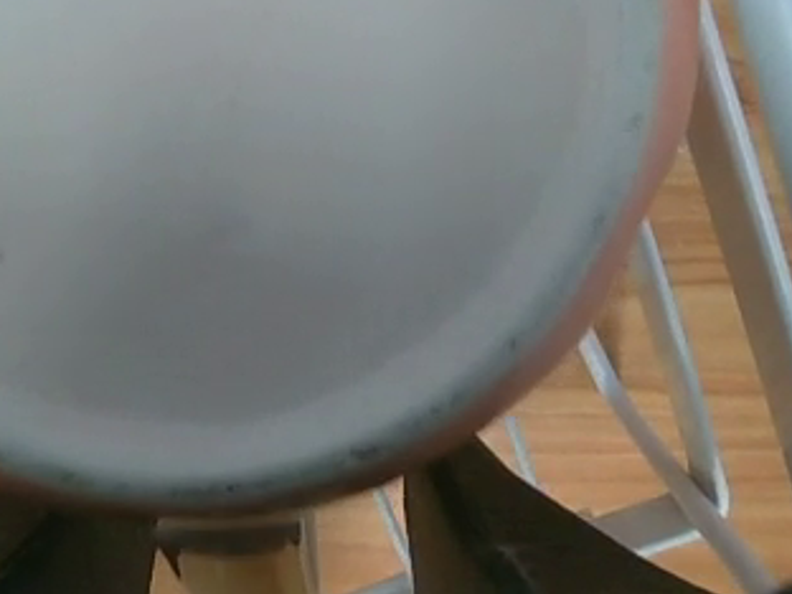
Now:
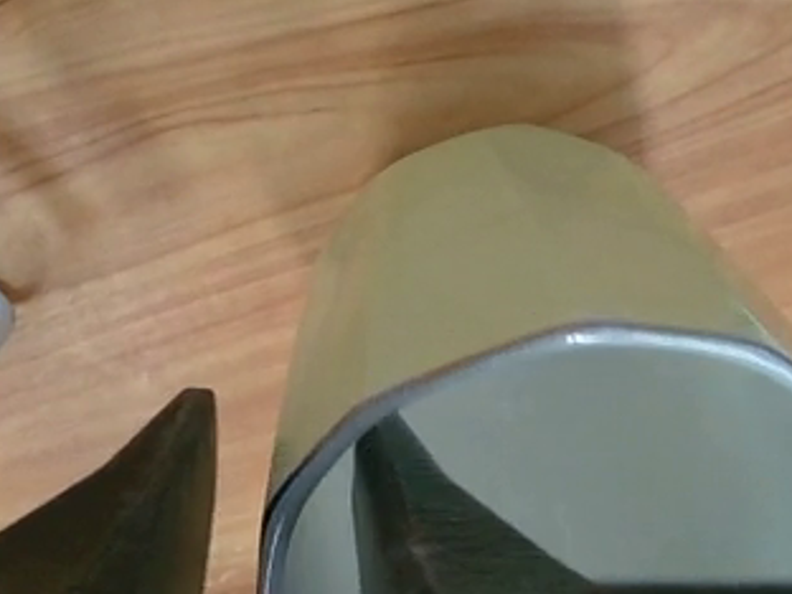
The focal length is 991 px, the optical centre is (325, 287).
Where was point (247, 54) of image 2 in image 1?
out of view
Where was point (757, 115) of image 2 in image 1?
out of view
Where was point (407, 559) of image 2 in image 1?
on the gripper
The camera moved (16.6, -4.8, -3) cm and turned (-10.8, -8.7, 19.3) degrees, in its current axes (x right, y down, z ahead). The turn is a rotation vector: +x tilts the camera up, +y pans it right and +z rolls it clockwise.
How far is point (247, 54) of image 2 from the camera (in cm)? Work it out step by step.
Match in image 1: out of view, so can't triangulate
Depth by eye: about 20.7 cm
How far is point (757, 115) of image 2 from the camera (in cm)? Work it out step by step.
Match in image 1: out of view, so can't triangulate
Depth by eye: about 20.8 cm
